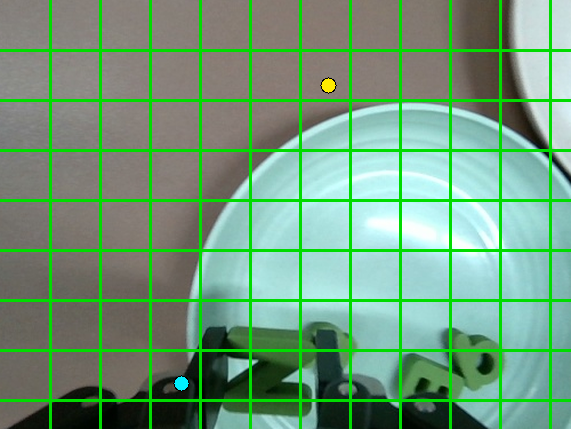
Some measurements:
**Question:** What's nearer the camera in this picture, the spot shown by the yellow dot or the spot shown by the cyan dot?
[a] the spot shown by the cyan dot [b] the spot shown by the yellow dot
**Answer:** a

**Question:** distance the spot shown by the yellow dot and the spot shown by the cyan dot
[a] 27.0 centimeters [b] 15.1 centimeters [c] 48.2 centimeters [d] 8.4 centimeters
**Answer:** b

